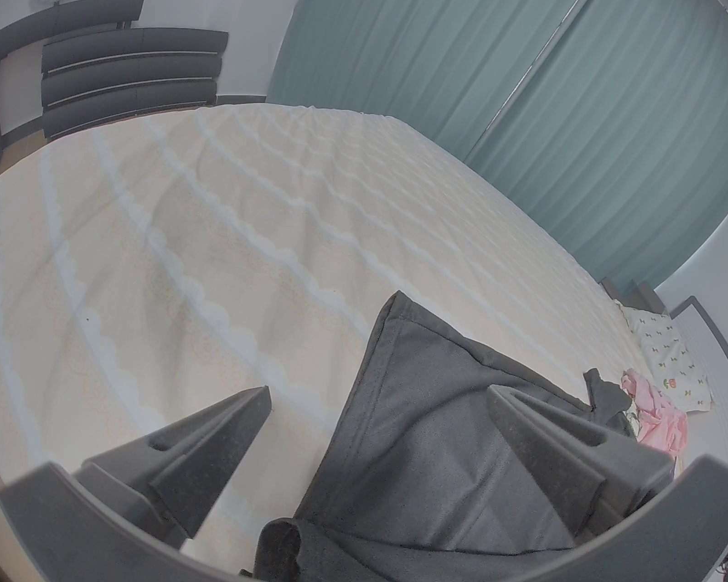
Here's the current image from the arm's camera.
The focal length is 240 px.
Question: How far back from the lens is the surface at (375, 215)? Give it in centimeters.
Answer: Around 32.0cm.

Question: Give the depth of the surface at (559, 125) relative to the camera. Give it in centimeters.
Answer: Depth: 85.2cm.

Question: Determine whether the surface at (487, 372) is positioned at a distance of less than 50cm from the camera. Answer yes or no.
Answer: yes

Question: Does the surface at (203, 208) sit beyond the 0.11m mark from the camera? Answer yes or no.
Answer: yes

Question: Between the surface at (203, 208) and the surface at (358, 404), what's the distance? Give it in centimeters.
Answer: About 22.8cm, straight-line.

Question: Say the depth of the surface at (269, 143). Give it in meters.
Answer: The depth is 0.334m.

